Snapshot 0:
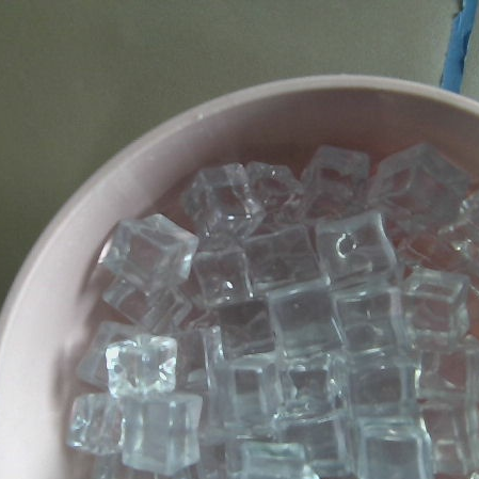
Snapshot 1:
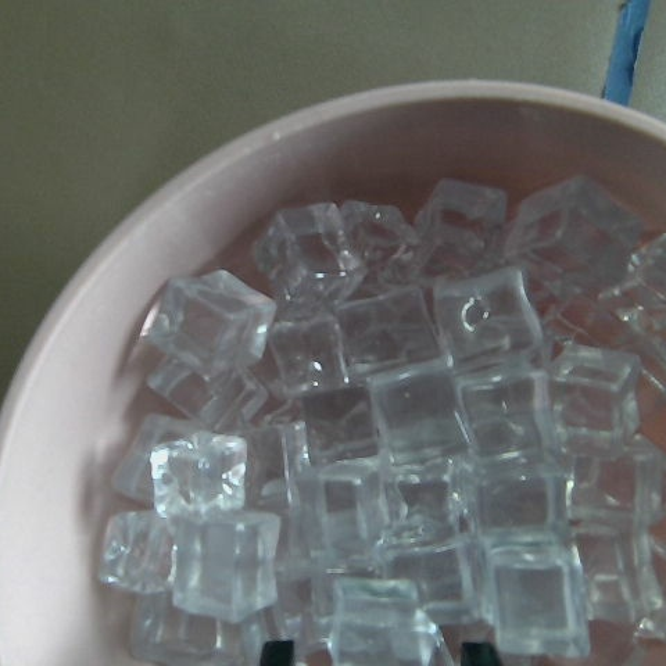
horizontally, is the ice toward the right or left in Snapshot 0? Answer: Left.
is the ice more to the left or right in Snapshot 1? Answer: Right.
